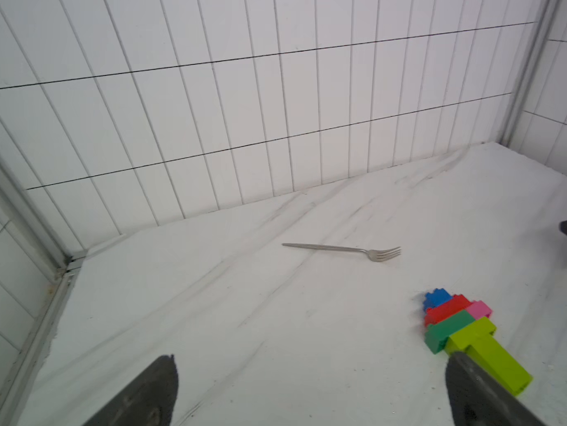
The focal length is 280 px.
How much larger is the depth of the thin metal fork at (342, 249) than that of point (426, 404)?
Approximately 18.7 cm.
What's the front-to-back distance from point (64, 87) to point (448, 166), relative to the camera?
Approximately 19.5 cm.
For this image, determine the depth of point (268, 413).
Approximately 32.1 cm.
distance camera point (306, 296)
Approximately 43.2 cm.
Please give distance of the thin metal fork at (342, 249) from point (117, 312).
Approximately 37.3 cm.
